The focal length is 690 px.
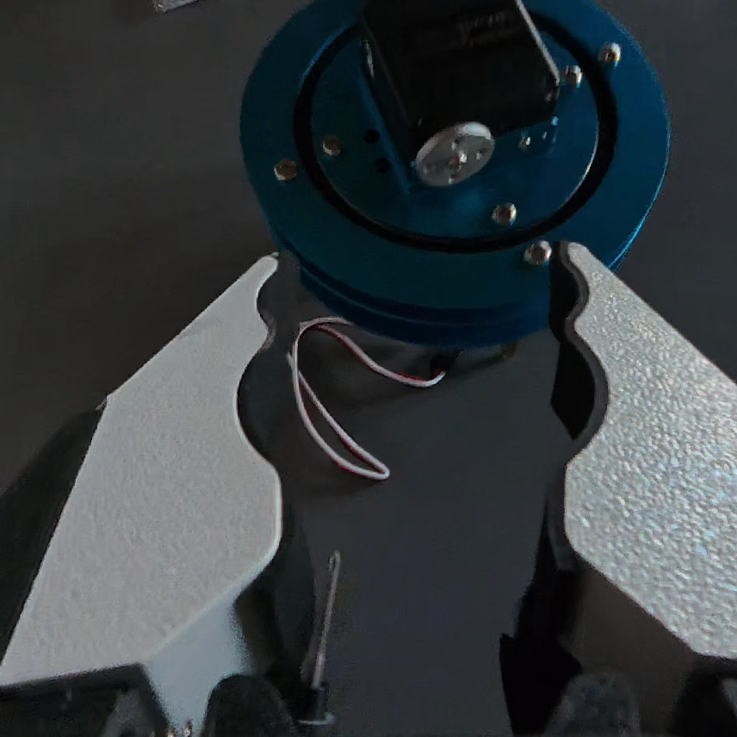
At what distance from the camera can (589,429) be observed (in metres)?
0.090

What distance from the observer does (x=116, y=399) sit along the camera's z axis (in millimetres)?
98

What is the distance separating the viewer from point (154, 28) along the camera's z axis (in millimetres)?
305

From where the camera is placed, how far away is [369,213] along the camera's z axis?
175 millimetres

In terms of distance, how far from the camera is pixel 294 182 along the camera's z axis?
18.0 centimetres

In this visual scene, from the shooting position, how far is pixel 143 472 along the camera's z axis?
0.086 metres

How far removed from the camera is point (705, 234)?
0.830 ft

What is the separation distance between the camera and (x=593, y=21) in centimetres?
19.0
